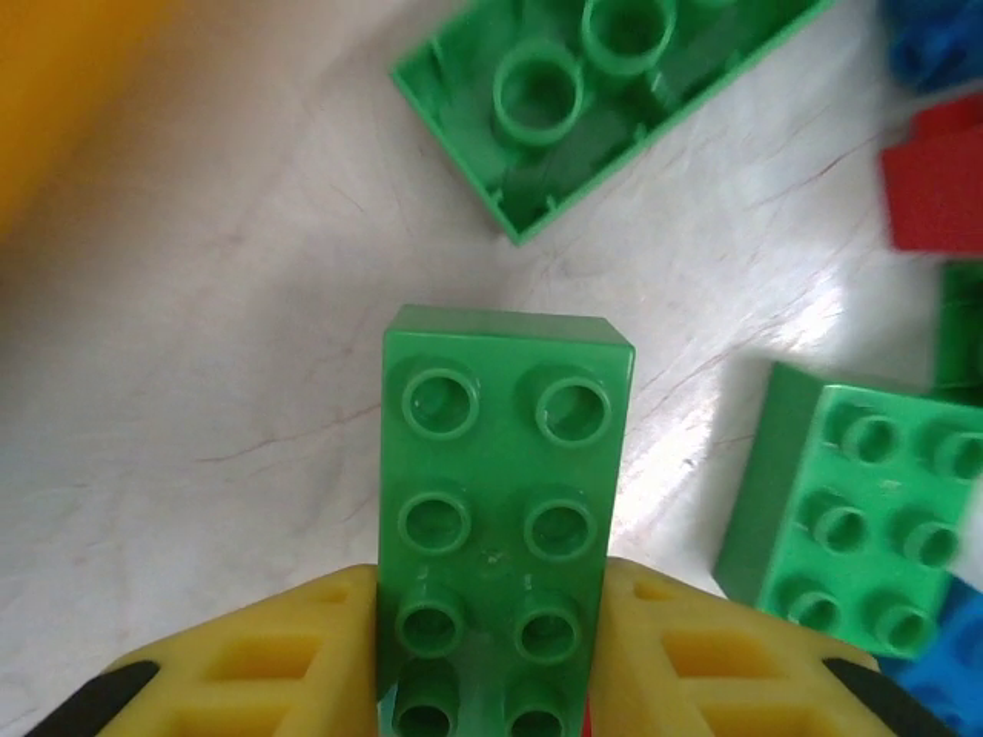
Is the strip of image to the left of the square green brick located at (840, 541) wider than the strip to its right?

yes

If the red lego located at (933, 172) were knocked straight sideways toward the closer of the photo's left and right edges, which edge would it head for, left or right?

right

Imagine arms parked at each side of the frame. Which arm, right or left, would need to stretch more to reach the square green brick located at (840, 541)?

left

